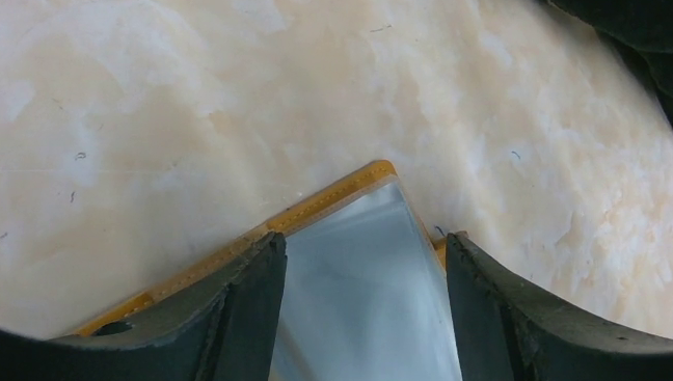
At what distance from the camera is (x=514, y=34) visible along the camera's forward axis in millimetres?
243

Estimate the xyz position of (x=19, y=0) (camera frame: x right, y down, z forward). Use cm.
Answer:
(-9.2, -5.5, 13.5)

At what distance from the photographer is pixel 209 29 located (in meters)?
0.161

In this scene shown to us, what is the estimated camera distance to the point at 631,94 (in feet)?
0.963

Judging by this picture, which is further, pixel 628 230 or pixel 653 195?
pixel 653 195

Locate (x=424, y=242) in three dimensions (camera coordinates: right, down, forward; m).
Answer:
(0.037, 0.022, 0.185)

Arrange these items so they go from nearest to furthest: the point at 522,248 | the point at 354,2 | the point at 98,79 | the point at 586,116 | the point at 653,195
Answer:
the point at 98,79 < the point at 354,2 < the point at 522,248 < the point at 586,116 < the point at 653,195

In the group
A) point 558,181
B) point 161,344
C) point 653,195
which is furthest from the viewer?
point 653,195

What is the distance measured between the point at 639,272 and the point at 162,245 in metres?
0.272

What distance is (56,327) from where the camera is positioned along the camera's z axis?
0.126 metres

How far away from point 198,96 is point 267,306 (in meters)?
0.076

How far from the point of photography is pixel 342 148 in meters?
0.178

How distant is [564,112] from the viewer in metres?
0.253

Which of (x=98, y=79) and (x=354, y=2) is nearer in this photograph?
(x=98, y=79)

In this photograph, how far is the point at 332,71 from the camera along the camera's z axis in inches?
7.18

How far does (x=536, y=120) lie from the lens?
23.9cm

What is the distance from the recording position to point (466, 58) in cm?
22.1

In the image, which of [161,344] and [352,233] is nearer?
[161,344]

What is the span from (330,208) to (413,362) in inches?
2.66

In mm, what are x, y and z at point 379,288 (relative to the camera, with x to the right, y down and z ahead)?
(17, 37, 170)

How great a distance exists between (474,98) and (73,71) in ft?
0.552

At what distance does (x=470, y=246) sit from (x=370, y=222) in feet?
0.171

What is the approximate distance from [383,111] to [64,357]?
0.162 m
